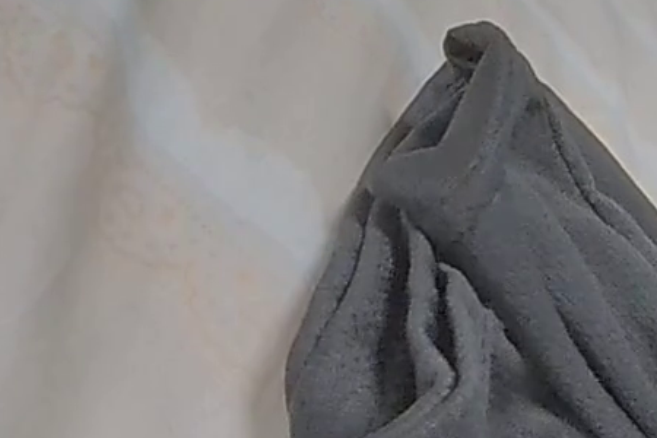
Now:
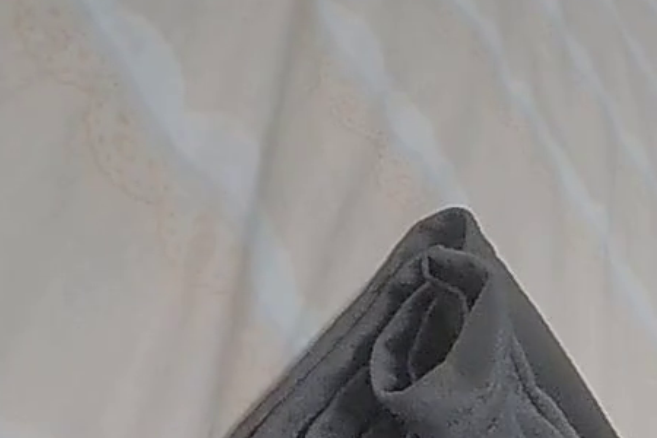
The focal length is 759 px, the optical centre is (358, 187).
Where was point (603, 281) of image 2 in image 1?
[625, 159]
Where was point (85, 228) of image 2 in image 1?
out of view
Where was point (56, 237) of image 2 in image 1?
out of view
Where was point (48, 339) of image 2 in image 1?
out of view
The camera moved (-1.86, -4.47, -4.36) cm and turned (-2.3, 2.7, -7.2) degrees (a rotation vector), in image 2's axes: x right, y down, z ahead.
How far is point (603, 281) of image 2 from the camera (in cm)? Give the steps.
Same point in image 1: (625, 159)
Lens distortion: too large to triangulate
Depth by eye ≈ 28.4 cm
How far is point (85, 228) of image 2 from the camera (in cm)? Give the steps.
Same point in image 1: out of view, so can't triangulate
Depth by eye ≈ 14.7 cm
